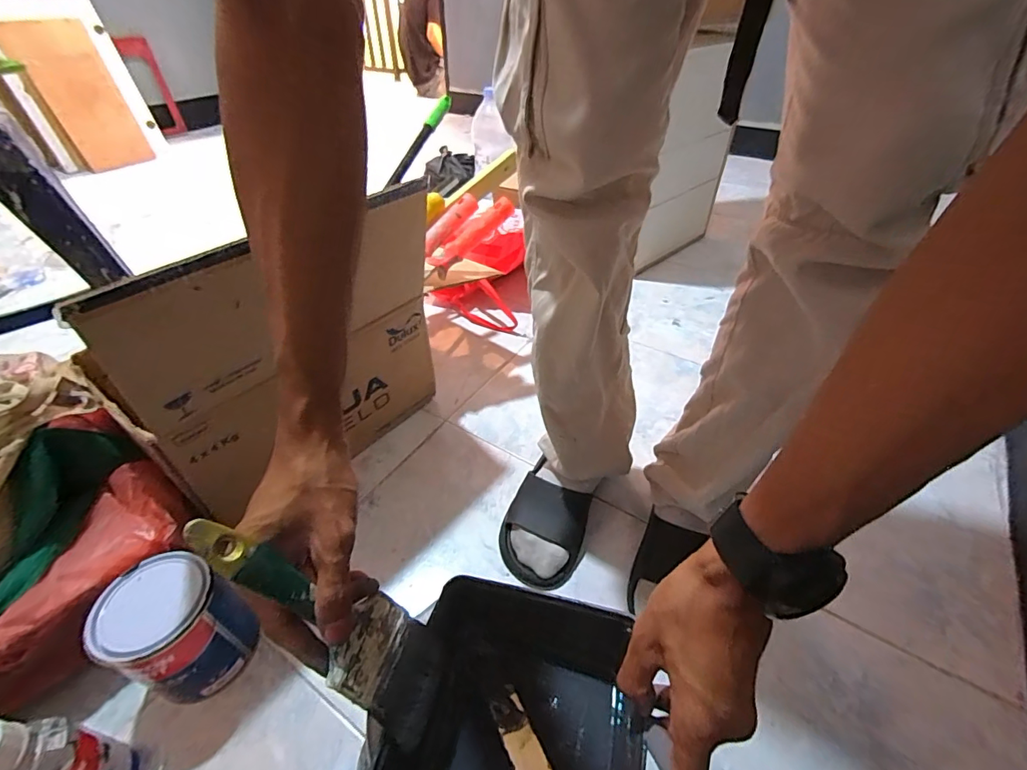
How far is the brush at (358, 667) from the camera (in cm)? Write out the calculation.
Edges: (193, 519), (424, 728)
Real size across the line of sight ≈ 20.1 cm
Size in pixels = √((424 − 193)² + (728 − 519)²) = 312 px
Focal length ≈ 460 px
Distance = focal length × real size / size in pixels = 460 × 20.1 / 312 = 29.6 cm
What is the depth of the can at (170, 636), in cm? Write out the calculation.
Edges: (113, 581), (232, 680)
Real size across the line of sight ≈ 16.6 cm
Size in pixels = √((232 − 113)² + (680 − 581)²) = 155 px
Distance = focal length × real size / size in pixels = 460 × 16.6 / 155 = 49.3 cm
